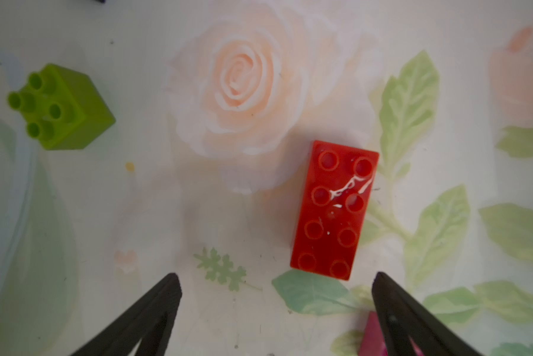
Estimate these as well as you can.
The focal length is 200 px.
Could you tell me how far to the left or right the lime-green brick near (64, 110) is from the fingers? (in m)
Left 0.117 m
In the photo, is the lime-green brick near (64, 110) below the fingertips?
No
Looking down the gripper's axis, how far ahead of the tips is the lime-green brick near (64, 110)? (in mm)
49 mm
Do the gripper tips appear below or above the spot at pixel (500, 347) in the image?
Above
